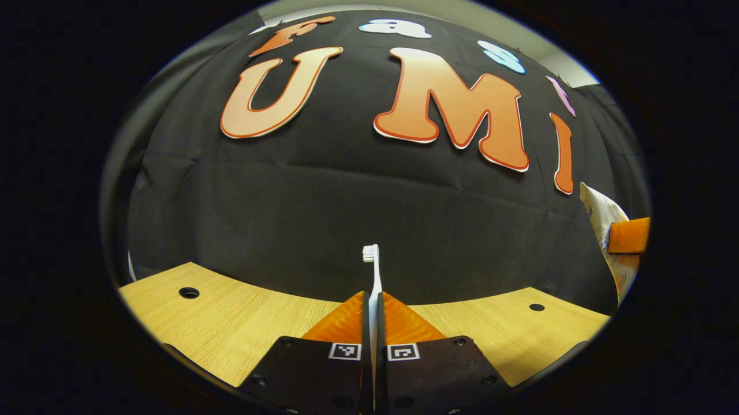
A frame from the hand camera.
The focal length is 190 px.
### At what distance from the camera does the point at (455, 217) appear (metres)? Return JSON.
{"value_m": 0.336}

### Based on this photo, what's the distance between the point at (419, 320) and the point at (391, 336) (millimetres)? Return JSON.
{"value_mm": 24}

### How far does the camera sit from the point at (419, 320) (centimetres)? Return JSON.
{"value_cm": 8.9}

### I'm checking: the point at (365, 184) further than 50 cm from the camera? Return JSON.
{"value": false}

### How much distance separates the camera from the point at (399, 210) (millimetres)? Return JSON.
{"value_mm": 327}

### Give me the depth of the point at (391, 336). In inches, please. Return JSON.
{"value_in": 2.9}

